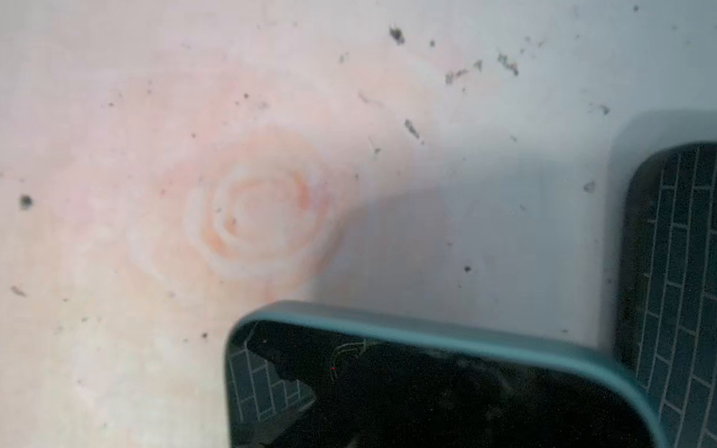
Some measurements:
> From the camera, how far is pixel (611, 221), in meters?
0.09 m
> How far off is pixel (419, 7) from whoever took this picture, in meters?
0.09 m
> Distance of pixel (710, 128) from camera < 0.05 m? (yes/no)
No
> Less than 0.2 m between the lens and pixel (143, 420)? (yes/no)
Yes
> I want to know how far pixel (69, 326) is from the camera. Answer in meters.
0.10 m
> Please report the distance between the lens and pixel (69, 224). Answer in meters.
0.10 m
> what depth is pixel (418, 274) at
Answer in meters.
0.09 m
> Using depth, how far is pixel (143, 420) from pixel (611, 221), in meters?
0.12 m
